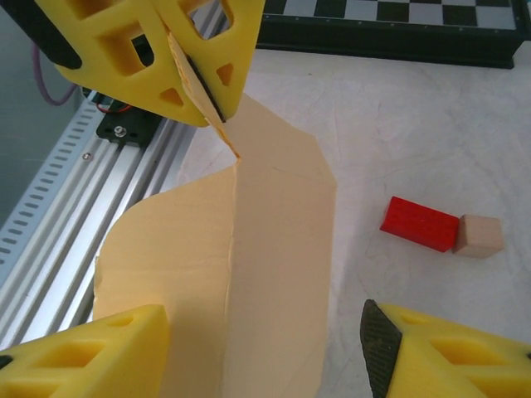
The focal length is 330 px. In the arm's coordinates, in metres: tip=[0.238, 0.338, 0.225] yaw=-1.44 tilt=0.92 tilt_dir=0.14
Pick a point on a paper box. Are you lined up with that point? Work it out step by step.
Paper box: pixel (274, 249)
Spot straight below the gripper: (267, 330)
Error right in the image ~ 0.003 m
Error up in the image ~ 0.029 m
Image right, in the arm's axes = (cos(yaw), sin(yaw)) = (cos(-1.44), sin(-1.44)) = (0.130, -0.991)
Image up, in the arm's axes = (-sin(yaw), cos(yaw)) = (0.991, 0.130)
Move = error right * image right + error up * image up = 0.003 * (0.130, -0.991) + 0.029 * (0.991, 0.130) = (0.029, 0.001) m
New position = tip + move = (0.238, 0.338) + (0.029, 0.001) = (0.267, 0.339) m
Length of the move = sqrt(0.029**2 + 0.001**2) = 0.029 m
Lined up (within 0.02 m)? 0.029 >= 0.02, so no
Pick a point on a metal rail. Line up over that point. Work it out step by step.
Metal rail: pixel (66, 182)
Spot straight below the gripper: (267, 330)
Error right in the image ~ -0.237 m
Error up in the image ~ 0.178 m
Image right, in the arm's axes = (cos(yaw), sin(yaw)) = (cos(-1.44), sin(-1.44)) = (0.130, -0.991)
Image up, in the arm's axes = (-sin(yaw), cos(yaw)) = (0.991, 0.130)
Move = error right * image right + error up * image up = -0.237 * (0.130, -0.991) + 0.178 * (0.991, 0.130) = (0.146, 0.258) m
New position = tip + move = (0.238, 0.338) + (0.146, 0.258) = (0.384, 0.596) m
Length of the move = sqrt(0.146**2 + 0.258**2) = 0.296 m
Already lined up (within 0.02 m)? 0.296 >= 0.02, so no
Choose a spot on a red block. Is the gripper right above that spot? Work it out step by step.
Red block: pixel (419, 224)
Spot straight below the gripper: (267, 330)
Error right in the image ~ 0.142 m
Error up in the image ~ 0.105 m
Image right, in the arm's axes = (cos(yaw), sin(yaw)) = (cos(-1.44), sin(-1.44)) = (0.130, -0.991)
Image up, in the arm's axes = (-sin(yaw), cos(yaw)) = (0.991, 0.130)
Move = error right * image right + error up * image up = 0.142 * (0.130, -0.991) + 0.105 * (0.991, 0.130) = (0.123, -0.127) m
New position = tip + move = (0.238, 0.338) + (0.123, -0.127) = (0.361, 0.211) m
Length of the move = sqrt(0.123**2 + (-0.127)**2) = 0.177 m
Lined up (within 0.02 m)? 0.177 >= 0.02, so no
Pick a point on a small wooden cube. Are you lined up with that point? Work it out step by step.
Small wooden cube: pixel (479, 235)
Spot straight below the gripper: (267, 330)
Error right in the image ~ 0.187 m
Error up in the image ~ 0.089 m
Image right, in the arm's axes = (cos(yaw), sin(yaw)) = (cos(-1.44), sin(-1.44)) = (0.130, -0.991)
Image up, in the arm's axes = (-sin(yaw), cos(yaw)) = (0.991, 0.130)
Move = error right * image right + error up * image up = 0.187 * (0.130, -0.991) + 0.089 * (0.991, 0.130) = (0.113, -0.174) m
New position = tip + move = (0.238, 0.338) + (0.113, -0.174) = (0.351, 0.164) m
Length of the move = sqrt(0.113**2 + (-0.174)**2) = 0.207 m
Lined up (within 0.02 m)? 0.207 >= 0.02, so no
